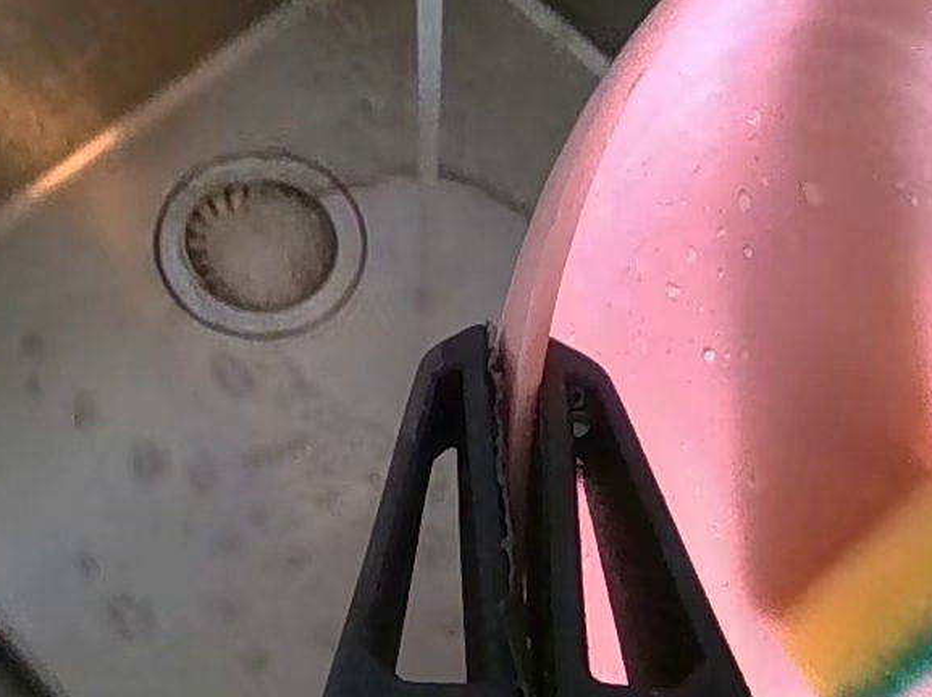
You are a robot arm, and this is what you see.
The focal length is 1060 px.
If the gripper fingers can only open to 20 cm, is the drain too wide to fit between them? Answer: no
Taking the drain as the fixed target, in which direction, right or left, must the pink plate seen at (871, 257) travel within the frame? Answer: left
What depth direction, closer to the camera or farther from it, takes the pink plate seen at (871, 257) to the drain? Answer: farther
